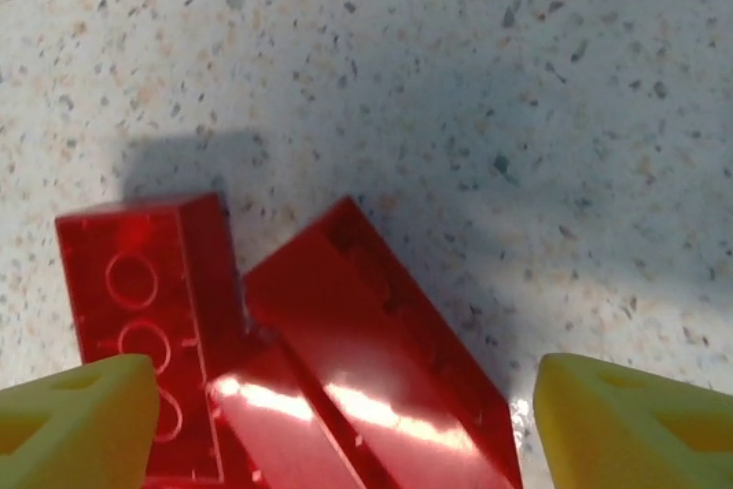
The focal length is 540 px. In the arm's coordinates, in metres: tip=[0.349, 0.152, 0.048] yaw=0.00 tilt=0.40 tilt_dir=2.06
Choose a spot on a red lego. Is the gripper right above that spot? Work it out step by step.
Red lego: pixel (336, 293)
Where the gripper would land: (352, 363)
Offset right in the picture ≈ -0.002 m
Offset up in the picture ≈ 0.013 m
Picture right, in the arm's axes = (cos(yaw), sin(yaw)) = (cos(0.00), sin(0.00)) = (1.000, 0.000)
Picture up, in the arm's axes = (-sin(yaw), cos(yaw)) = (0.000, 1.000)
Move = offset right × picture right + offset up × picture up = -0.002 × (1.000, 0.000) + 0.013 × (0.000, 1.000) = (-0.002, 0.013) m
Target = tip + move = (0.349, 0.152) + (-0.002, 0.013) = (0.347, 0.165) m
Distance to move = √((-0.002)² + 0.013²) = 0.013 m
Lined up (within 0.02 m)? 0.013 < 0.02, so yes
